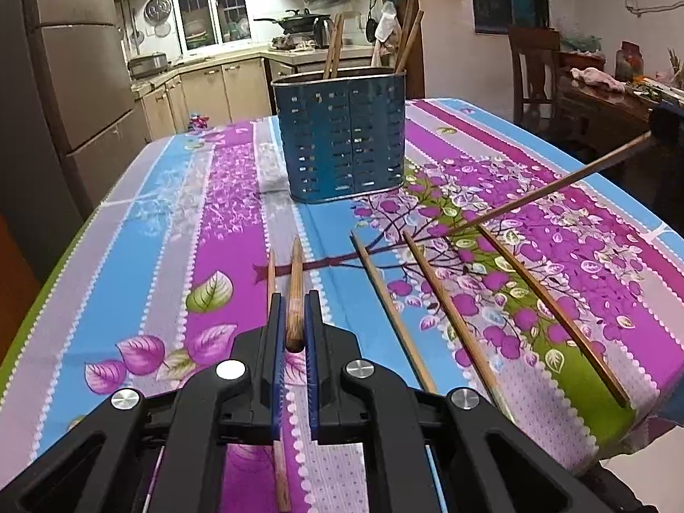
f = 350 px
Suppose the image is mirrored so that its left and right trade places. Is the fridge at (70, 15) then on the right or left side? Right
In a top-bottom mirrored copy of this photo, which side shows the fridge at (70, 15), left or right? Left
